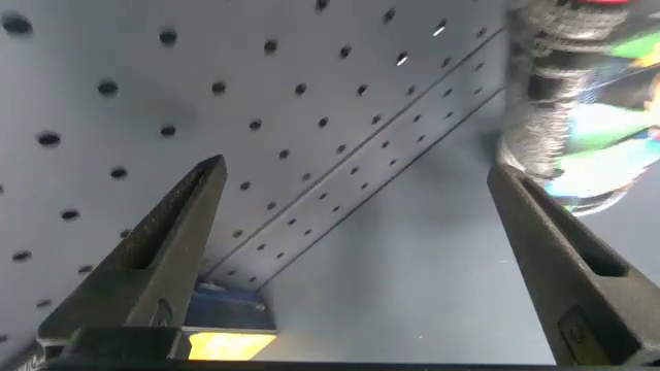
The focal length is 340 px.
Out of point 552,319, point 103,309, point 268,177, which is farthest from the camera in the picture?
point 268,177

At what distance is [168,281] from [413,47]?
0.484ft

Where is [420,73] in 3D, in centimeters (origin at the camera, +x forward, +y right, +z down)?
(18.0, 4.9, -6.3)

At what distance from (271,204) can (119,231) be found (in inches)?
2.90

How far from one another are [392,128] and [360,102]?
0.119 feet

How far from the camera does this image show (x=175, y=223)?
9.2 cm

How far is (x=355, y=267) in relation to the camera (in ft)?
0.732

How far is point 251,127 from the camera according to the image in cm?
14.7

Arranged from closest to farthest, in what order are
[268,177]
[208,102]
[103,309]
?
[103,309] < [208,102] < [268,177]

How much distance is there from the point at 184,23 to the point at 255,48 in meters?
0.026

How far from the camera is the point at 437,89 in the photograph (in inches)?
7.79

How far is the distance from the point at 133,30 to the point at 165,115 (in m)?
0.031

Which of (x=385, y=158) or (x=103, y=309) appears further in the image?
(x=385, y=158)

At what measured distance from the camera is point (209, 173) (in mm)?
112

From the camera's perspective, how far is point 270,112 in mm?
147

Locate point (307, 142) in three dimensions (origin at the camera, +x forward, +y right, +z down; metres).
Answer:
(0.171, -0.010, -0.024)

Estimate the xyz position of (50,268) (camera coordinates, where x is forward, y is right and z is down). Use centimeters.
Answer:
(14.0, -11.7, 3.3)

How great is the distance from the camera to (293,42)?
130mm

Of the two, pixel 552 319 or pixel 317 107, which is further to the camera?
pixel 317 107

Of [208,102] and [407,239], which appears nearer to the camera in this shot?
[208,102]

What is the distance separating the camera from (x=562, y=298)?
8.4 cm

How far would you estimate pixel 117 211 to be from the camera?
0.457 ft

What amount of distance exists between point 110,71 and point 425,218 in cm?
18.4
